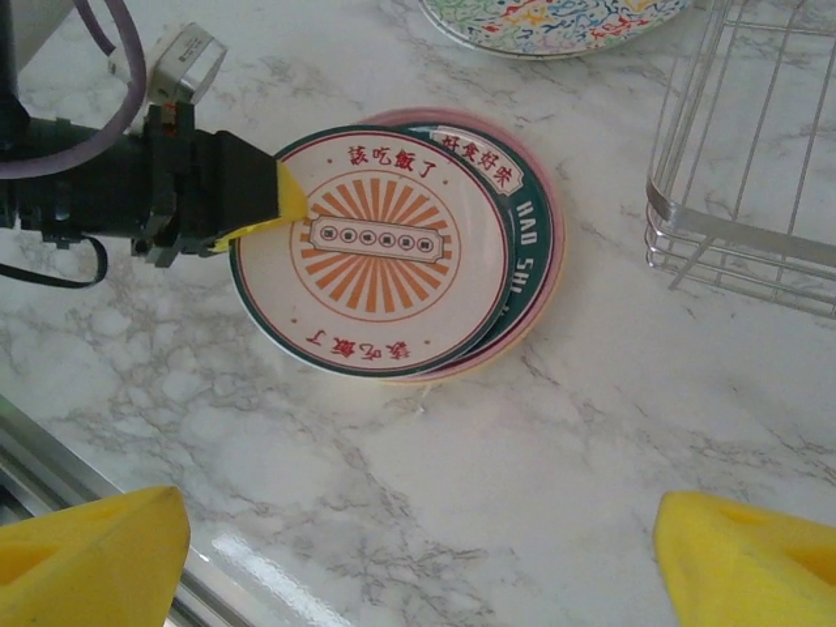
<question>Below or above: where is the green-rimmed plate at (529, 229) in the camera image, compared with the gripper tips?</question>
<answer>above</answer>
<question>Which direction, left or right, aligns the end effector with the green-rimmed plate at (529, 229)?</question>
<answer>right</answer>
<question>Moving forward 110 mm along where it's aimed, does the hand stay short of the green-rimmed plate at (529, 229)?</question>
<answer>yes</answer>
